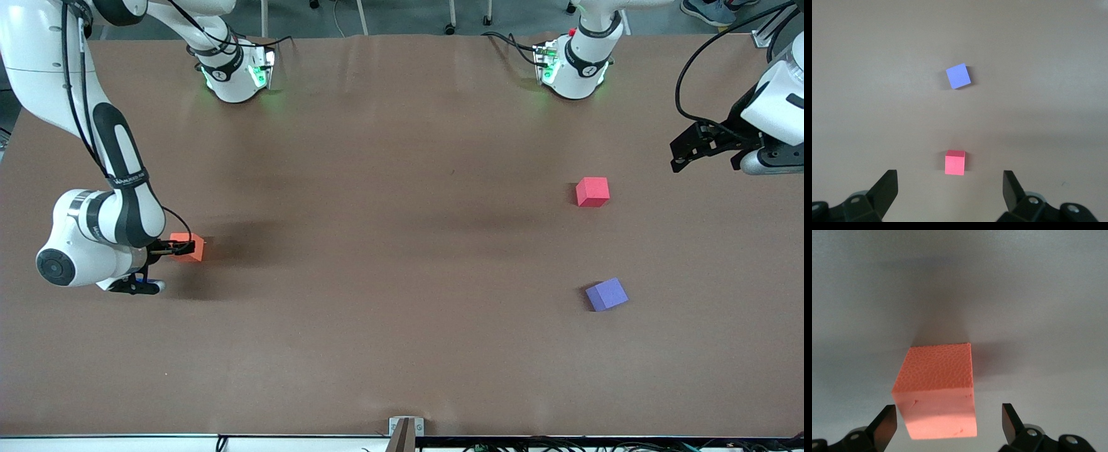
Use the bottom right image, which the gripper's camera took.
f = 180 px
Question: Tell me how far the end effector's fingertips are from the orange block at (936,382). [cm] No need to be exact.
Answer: 4 centimeters

